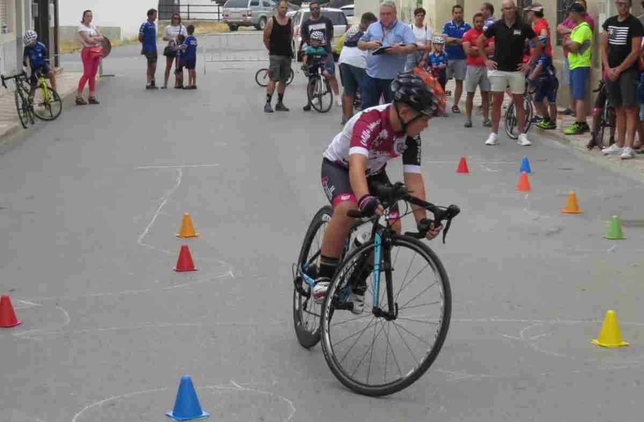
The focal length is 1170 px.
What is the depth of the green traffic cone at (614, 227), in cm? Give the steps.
Edge pixels: (614, 215), (614, 239)
Physical size ≈ 21.3 cm
Apparent size = 239 - 215 = 24 px
Distance from the camera = focal length * physical size / apparent size = 1170 * 21.3 / 24 = 1038.4 cm
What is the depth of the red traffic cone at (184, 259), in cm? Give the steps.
Edge pixels: (185, 243), (185, 271)
Physical size ≈ 21.4 cm
Apparent size = 271 - 243 = 28 px
Distance from the camera = focal length * physical size / apparent size = 1170 * 21.4 / 28 = 894.2 cm
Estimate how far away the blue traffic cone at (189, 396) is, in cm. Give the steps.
Edge pixels: (187, 374), (187, 420)
Physical size ≈ 21.4 cm
Apparent size = 420 - 374 = 46 px
Distance from the camera = focal length * physical size / apparent size = 1170 * 21.4 / 46 = 544.3 cm
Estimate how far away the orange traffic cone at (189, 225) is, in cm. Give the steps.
Edge pixels: (187, 212), (187, 238)
Physical size ≈ 22.6 cm
Apparent size = 238 - 212 = 26 px
Distance from the camera = focal length * physical size / apparent size = 1170 * 22.6 / 26 = 1017.0 cm
